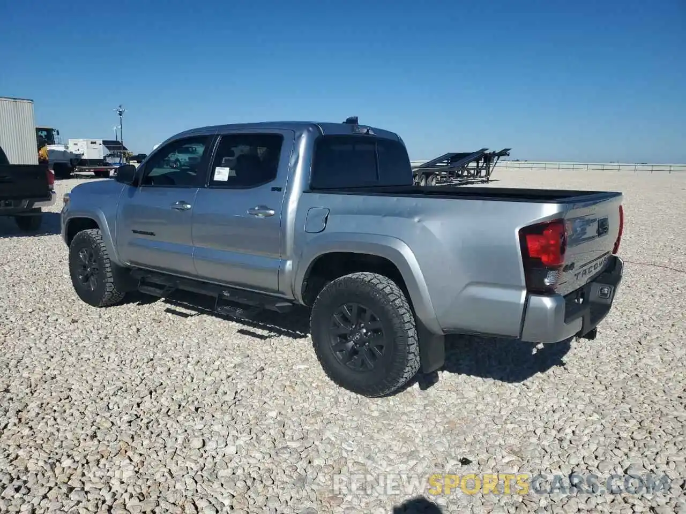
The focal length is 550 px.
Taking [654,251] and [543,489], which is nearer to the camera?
[543,489]

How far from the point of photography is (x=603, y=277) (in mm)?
3992

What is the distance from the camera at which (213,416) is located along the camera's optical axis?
363 cm

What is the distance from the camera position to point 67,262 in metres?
8.54

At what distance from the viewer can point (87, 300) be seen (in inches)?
237

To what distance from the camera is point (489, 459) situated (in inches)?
125

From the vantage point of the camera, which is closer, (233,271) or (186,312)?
(233,271)

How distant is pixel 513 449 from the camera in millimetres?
3275

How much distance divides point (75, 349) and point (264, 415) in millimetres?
2148

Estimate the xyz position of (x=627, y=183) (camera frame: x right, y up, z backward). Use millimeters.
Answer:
(15715, 4044, -30266)

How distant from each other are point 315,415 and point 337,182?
1909 millimetres

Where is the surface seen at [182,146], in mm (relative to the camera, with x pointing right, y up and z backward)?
(-1522, 1044, -5191)

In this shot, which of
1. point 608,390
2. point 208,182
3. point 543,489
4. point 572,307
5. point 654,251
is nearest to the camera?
point 543,489

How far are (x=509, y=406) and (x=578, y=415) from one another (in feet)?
1.45

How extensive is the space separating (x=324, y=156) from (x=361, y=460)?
7.84 feet

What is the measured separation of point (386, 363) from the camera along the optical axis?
12.1 ft

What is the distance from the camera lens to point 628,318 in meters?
5.79

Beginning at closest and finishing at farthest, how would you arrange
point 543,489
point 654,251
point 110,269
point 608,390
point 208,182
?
point 543,489 < point 608,390 < point 208,182 < point 110,269 < point 654,251

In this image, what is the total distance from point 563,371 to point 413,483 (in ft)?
6.76

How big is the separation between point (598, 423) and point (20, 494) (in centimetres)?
341

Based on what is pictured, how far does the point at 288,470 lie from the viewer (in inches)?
120

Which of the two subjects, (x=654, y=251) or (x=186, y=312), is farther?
(x=654, y=251)

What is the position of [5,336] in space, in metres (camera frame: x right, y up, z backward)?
(-3.13, -0.74, -5.08)
